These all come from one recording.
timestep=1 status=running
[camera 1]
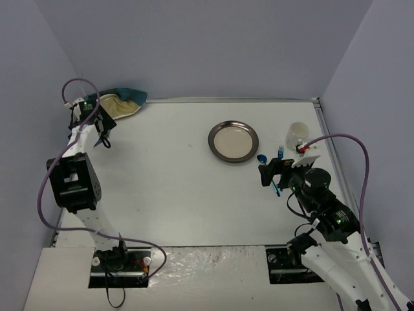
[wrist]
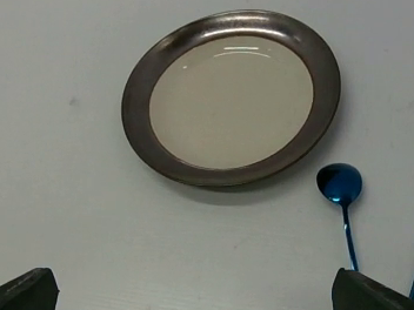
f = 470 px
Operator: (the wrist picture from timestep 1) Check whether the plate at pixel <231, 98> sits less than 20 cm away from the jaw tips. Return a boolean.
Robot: False
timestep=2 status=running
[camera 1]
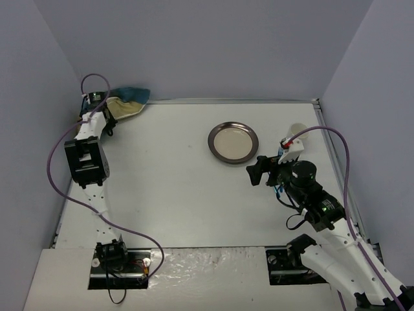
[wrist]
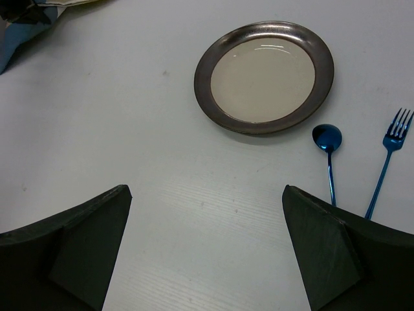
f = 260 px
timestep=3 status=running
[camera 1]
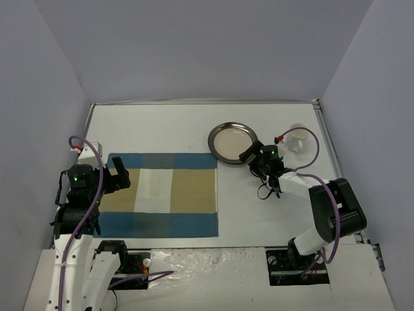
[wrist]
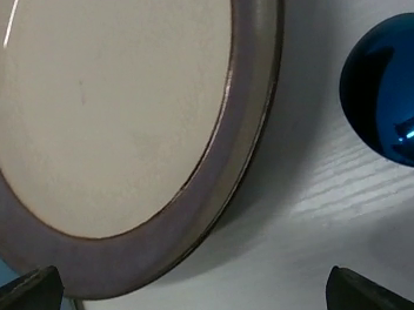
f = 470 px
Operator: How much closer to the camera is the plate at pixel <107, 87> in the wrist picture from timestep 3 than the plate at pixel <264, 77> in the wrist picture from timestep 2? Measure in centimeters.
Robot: 20.9 cm.
